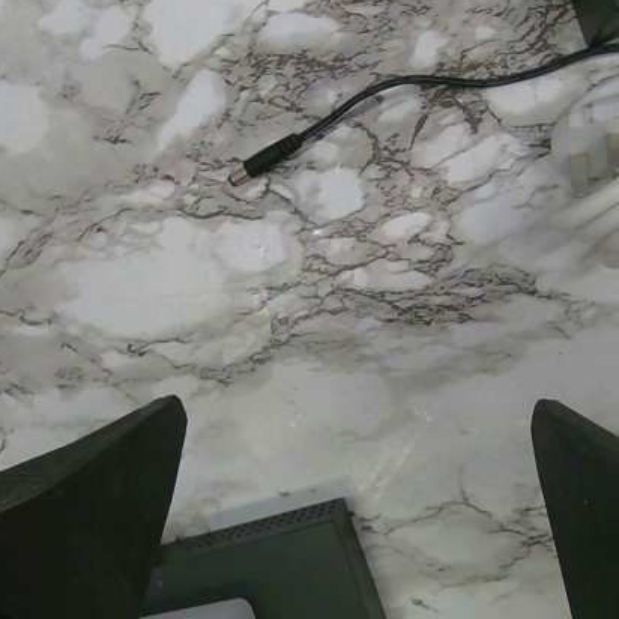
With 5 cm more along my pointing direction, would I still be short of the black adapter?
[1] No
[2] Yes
[2]
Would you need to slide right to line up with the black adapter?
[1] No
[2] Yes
[2]
